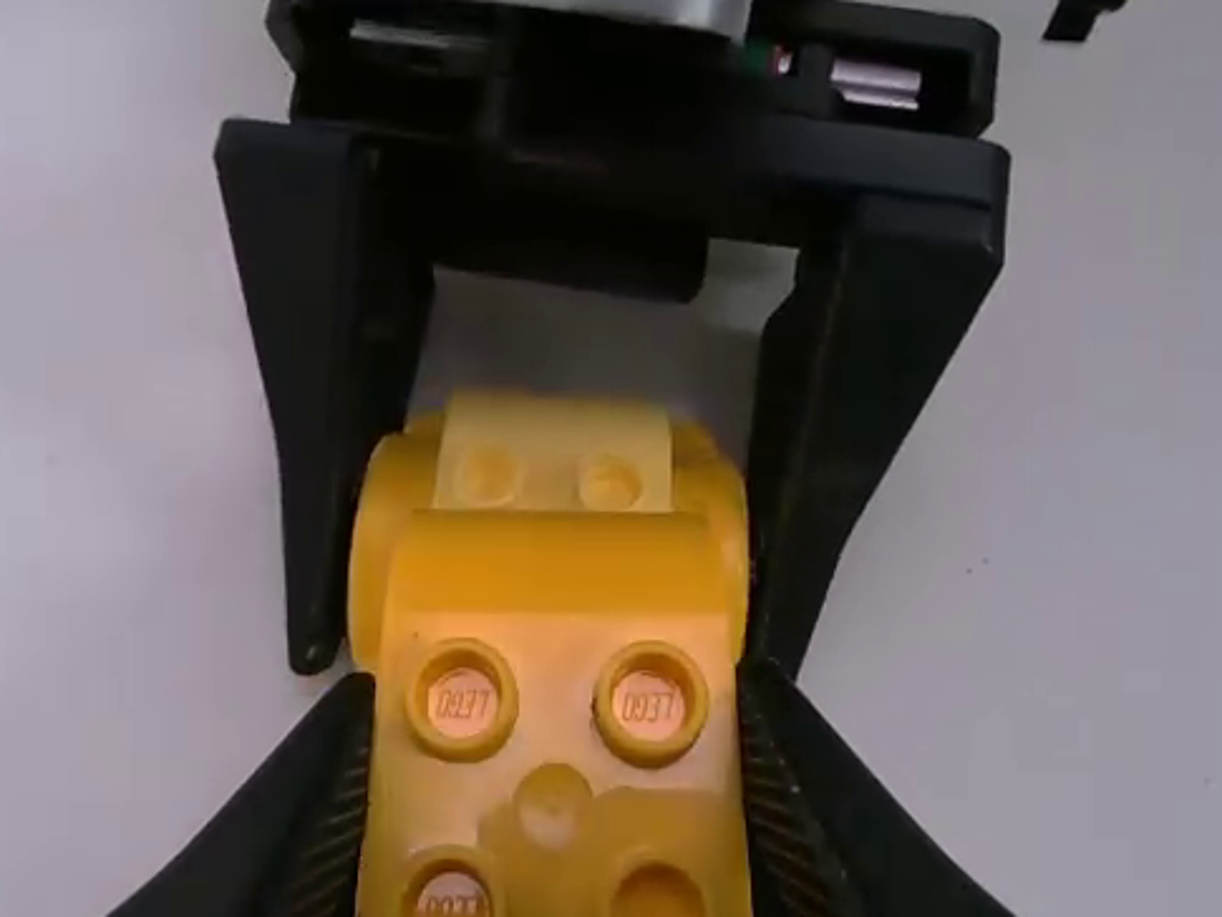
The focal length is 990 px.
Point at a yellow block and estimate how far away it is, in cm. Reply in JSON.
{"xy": [548, 633], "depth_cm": 8.8}
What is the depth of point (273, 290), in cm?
13.4
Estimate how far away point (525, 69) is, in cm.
13.0
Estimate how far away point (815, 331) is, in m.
0.13
